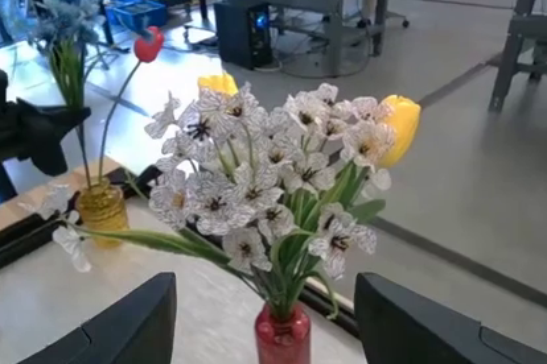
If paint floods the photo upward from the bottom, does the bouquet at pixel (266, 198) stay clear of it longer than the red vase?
yes

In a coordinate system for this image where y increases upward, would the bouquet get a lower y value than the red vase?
no

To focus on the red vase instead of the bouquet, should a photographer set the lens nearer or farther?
farther

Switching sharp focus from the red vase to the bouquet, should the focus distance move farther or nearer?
nearer

